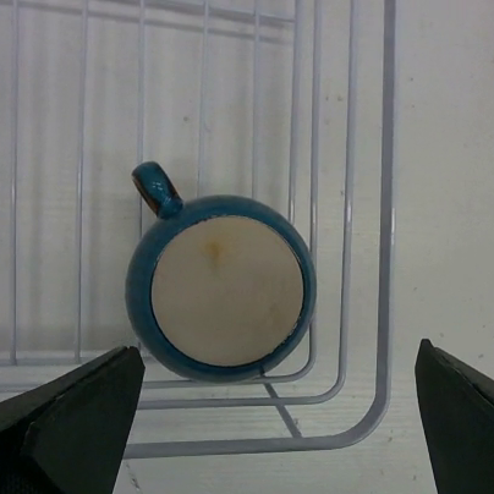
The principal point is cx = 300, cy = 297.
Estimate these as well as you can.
[request] Locate the light blue cup relative to the gripper fingertips. Express the answer as x, y, z in centimeters on the camera axes x right, y down, z forward.
[reply] (-2.4, -1.1, 4.4)
